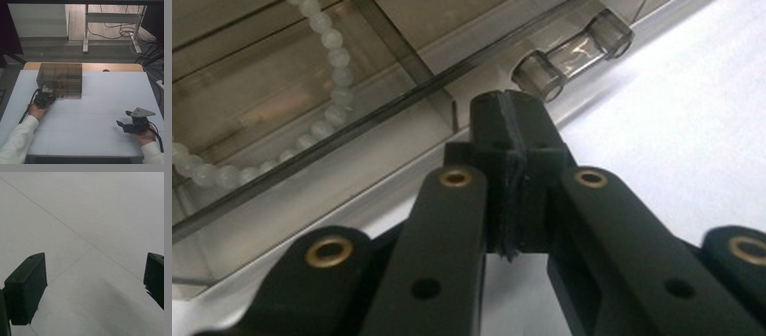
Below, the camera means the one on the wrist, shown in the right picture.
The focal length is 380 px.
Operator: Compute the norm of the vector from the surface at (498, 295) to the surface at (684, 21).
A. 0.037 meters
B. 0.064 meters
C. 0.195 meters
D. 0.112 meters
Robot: D
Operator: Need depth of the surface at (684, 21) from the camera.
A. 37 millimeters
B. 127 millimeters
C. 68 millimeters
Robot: B
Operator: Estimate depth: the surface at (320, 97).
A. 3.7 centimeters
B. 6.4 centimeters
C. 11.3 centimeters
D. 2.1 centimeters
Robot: C
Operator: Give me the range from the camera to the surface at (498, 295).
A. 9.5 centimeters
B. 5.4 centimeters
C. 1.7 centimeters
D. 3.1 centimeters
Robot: A
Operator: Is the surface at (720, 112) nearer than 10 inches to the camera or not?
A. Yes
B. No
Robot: A
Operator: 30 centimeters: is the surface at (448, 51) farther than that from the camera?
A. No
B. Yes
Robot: A
